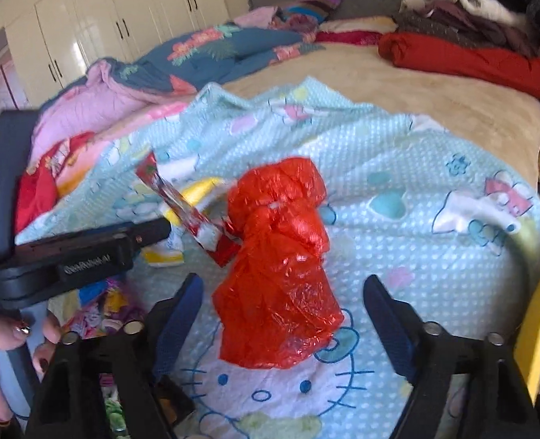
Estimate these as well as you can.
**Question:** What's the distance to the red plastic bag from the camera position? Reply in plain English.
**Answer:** The camera sees the red plastic bag at a depth of 127 millimeters.

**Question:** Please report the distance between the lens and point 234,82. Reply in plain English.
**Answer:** The depth at point 234,82 is 668 millimeters.

